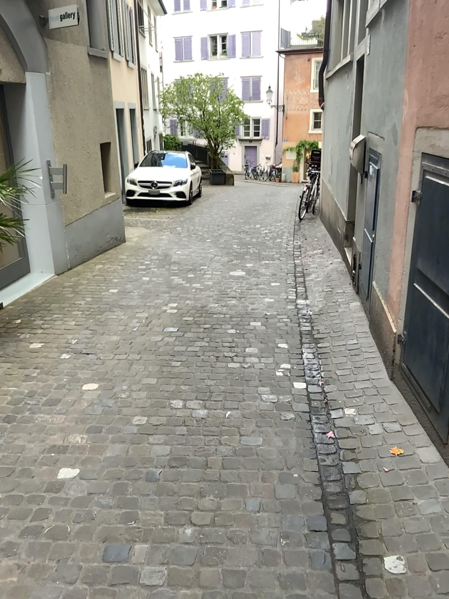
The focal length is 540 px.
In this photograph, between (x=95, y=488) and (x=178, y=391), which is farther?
(x=178, y=391)

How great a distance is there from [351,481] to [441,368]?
67 centimetres

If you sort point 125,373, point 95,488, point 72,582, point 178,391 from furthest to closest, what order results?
point 125,373, point 178,391, point 95,488, point 72,582

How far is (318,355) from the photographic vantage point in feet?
12.7

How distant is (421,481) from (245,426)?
0.96 meters

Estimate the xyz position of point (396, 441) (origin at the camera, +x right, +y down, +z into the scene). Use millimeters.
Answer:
(873, 720, 2729)

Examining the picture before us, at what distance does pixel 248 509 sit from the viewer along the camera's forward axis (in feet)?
7.55

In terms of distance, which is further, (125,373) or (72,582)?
(125,373)

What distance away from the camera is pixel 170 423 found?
2998 millimetres

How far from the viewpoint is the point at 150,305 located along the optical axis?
4.95 m

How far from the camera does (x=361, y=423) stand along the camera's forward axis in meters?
2.94

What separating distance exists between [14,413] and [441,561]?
231cm

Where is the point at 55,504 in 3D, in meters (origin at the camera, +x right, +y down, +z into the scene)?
(-0.73, 0.88, 2.32)

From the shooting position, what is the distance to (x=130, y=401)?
325 cm

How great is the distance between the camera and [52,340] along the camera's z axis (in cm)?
416

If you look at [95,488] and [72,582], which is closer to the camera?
[72,582]

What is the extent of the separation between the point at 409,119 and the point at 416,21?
0.48 metres

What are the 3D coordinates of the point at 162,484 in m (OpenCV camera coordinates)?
(-0.28, 0.85, 2.47)

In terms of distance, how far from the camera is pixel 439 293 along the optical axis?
8.36 ft

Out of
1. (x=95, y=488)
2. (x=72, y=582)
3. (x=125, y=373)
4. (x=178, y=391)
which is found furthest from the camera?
(x=125, y=373)

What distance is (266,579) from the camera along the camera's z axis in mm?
1929

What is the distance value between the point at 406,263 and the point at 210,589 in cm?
202

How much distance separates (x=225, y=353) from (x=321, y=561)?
6.71 ft
